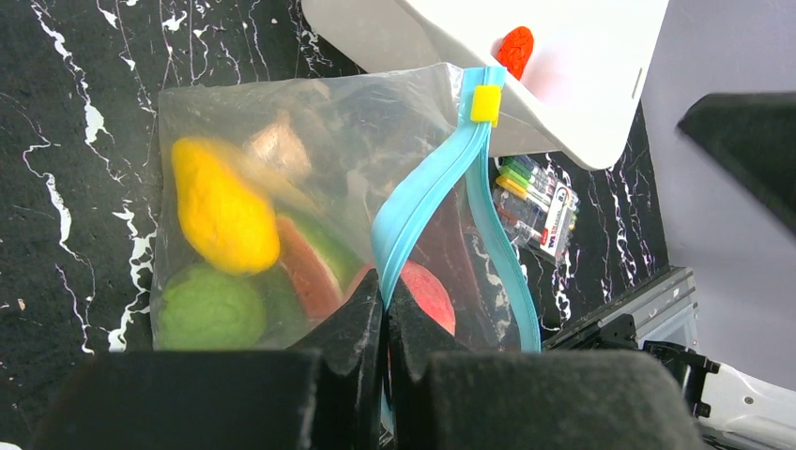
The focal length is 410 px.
> What is the Euclidean distance between the yellow fruit seen at x=227, y=217 and the green bumpy fruit seen at x=211, y=318?
About 0.068 metres.
> What would the yellow fruit seen at x=227, y=217 measure tip to tip?
About 0.096 metres.
> Quick one: is the yellow fruit seen at x=227, y=217 under 0.03 metres wide?
No.
